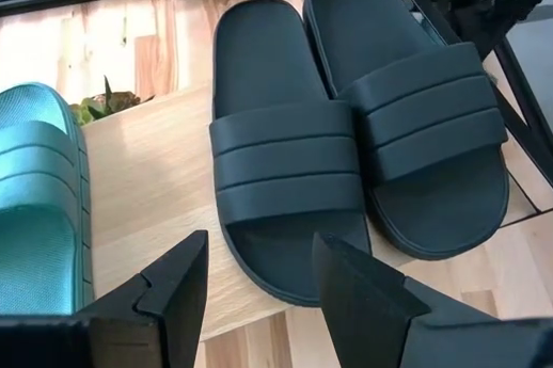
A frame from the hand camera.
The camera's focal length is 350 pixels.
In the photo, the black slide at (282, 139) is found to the right of the gripper.
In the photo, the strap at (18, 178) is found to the left of the gripper.
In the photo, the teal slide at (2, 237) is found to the left of the gripper.
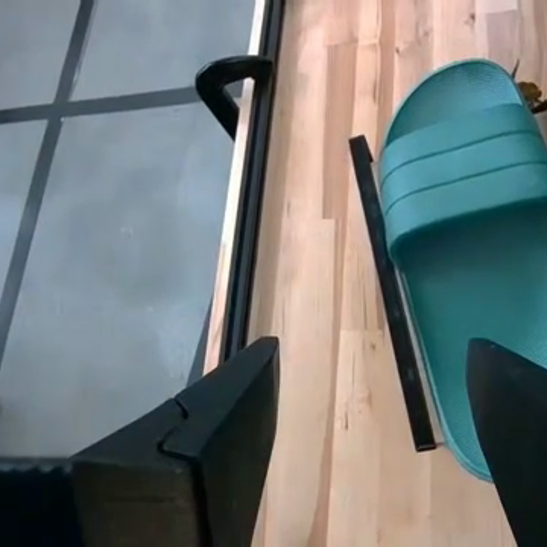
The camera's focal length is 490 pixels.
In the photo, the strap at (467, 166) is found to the right of the gripper.
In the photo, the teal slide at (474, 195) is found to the right of the gripper.
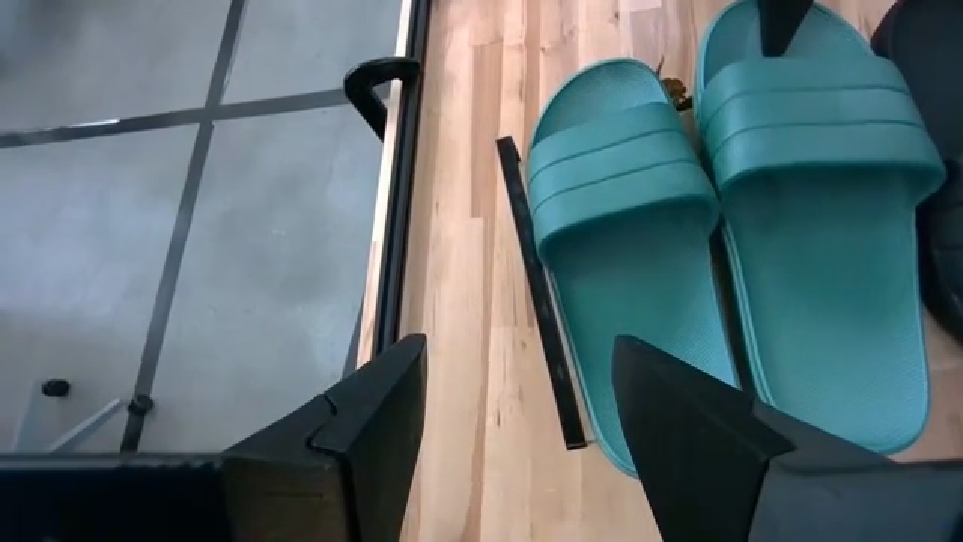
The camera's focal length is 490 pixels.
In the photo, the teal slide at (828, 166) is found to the right of the gripper.
